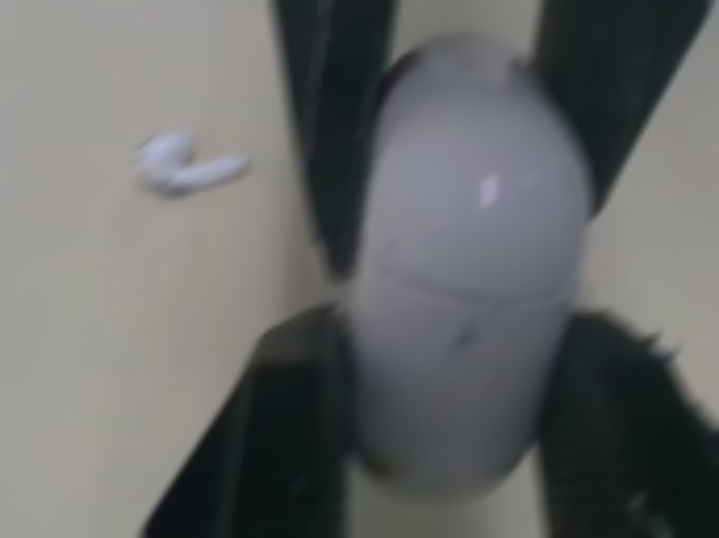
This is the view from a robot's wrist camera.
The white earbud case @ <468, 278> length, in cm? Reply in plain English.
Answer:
Physically, the white earbud case @ <468, 278> is about 4.9 centimeters in length.
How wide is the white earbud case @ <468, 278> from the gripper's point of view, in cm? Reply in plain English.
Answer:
The width across the white earbud case @ <468, 278> works out to 2.0 centimeters.
